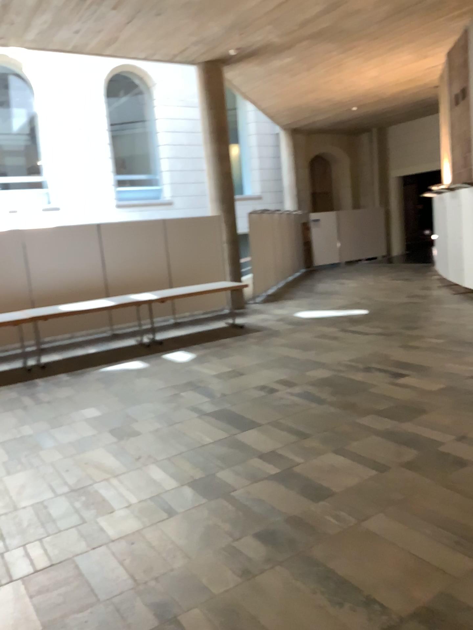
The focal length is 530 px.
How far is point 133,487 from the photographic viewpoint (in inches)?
134

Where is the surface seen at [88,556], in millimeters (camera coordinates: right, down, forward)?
(-750, 1270, 2707)

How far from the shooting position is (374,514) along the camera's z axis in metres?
2.83

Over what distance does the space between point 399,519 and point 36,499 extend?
2213 mm

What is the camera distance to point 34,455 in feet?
13.4

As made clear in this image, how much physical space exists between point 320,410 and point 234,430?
0.78m

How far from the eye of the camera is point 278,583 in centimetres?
235

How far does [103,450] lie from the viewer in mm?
4062

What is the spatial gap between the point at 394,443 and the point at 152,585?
1.99 metres

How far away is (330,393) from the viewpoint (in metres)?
4.89

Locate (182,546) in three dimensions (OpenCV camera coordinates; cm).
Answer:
(-27, 122, 270)

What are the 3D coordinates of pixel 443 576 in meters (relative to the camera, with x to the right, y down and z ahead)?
(0.90, 1.16, 2.30)

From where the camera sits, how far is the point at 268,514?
115 inches

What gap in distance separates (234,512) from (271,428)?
1276 mm

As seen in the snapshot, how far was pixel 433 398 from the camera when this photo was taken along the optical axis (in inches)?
176

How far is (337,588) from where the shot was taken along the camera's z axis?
2283 mm
